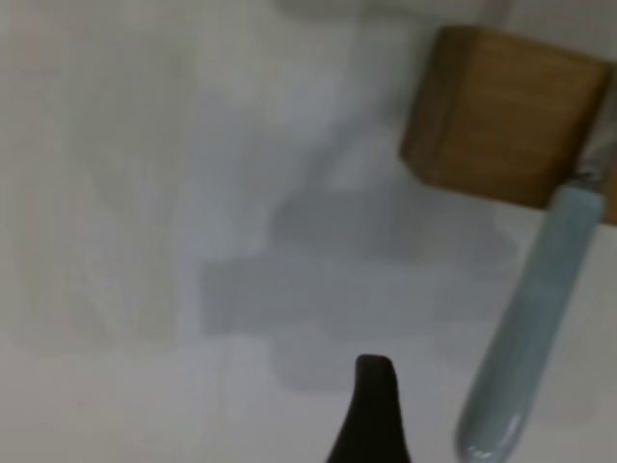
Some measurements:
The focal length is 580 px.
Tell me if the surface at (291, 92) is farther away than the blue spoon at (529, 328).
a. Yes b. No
a. Yes

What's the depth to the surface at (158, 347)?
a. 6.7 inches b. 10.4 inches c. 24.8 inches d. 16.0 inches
a. 6.7 inches

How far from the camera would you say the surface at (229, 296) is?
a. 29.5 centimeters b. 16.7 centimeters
b. 16.7 centimeters

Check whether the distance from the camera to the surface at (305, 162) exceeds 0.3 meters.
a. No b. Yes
a. No

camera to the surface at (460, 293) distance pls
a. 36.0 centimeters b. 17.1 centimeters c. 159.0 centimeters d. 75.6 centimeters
b. 17.1 centimeters

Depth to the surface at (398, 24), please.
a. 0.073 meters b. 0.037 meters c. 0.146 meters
c. 0.146 meters

